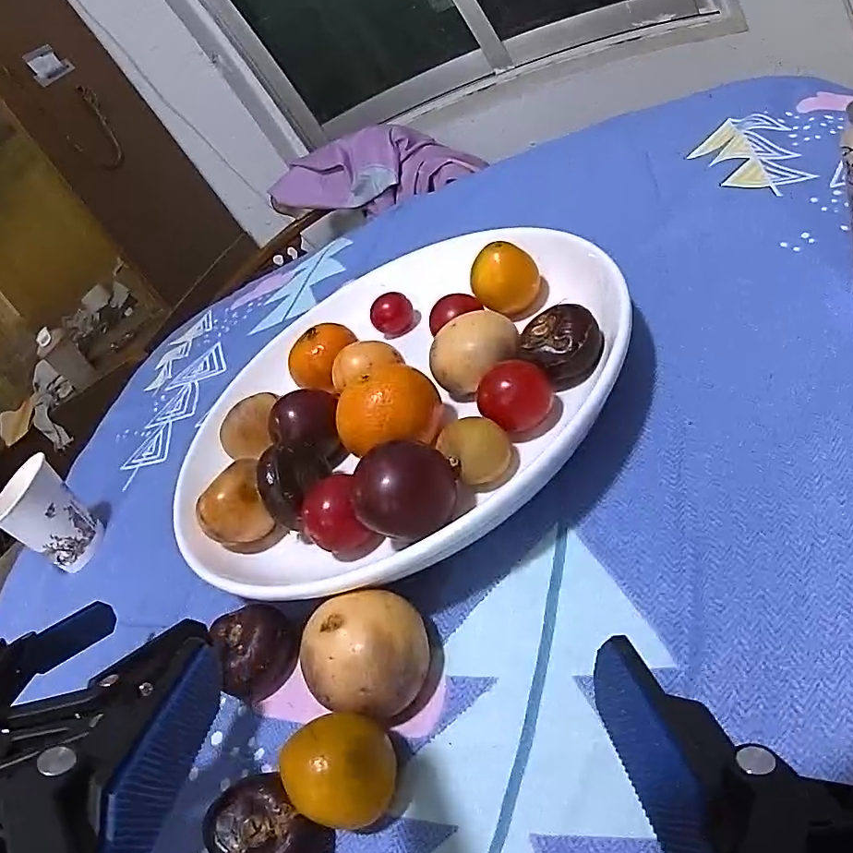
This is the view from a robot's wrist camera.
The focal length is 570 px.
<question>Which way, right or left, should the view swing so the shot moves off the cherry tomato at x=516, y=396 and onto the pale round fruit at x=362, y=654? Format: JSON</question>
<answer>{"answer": "left"}</answer>
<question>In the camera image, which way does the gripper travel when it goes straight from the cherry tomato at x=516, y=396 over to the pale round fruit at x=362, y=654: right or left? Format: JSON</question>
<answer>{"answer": "left"}</answer>
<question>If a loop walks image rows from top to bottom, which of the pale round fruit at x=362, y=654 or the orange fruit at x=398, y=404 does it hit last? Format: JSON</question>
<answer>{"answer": "the pale round fruit"}</answer>
